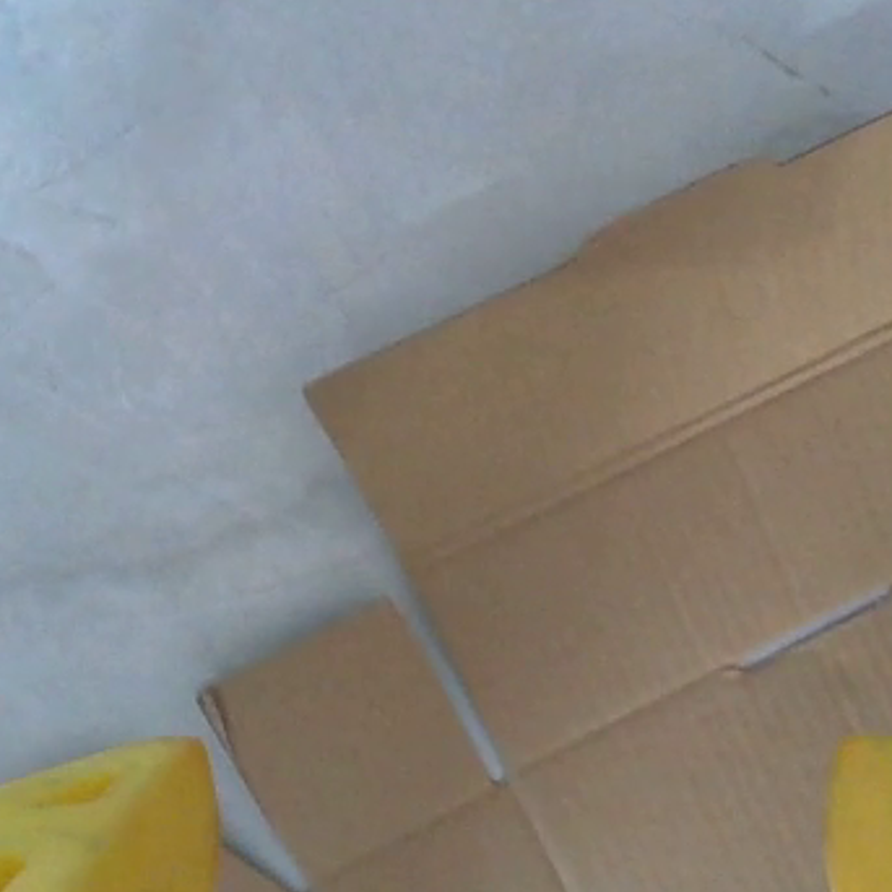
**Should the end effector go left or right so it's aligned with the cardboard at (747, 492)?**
right

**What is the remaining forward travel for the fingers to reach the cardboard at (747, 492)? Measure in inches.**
4.9 in

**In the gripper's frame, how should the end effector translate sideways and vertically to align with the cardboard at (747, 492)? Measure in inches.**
right: 2.0 in, then down: 1.7 in

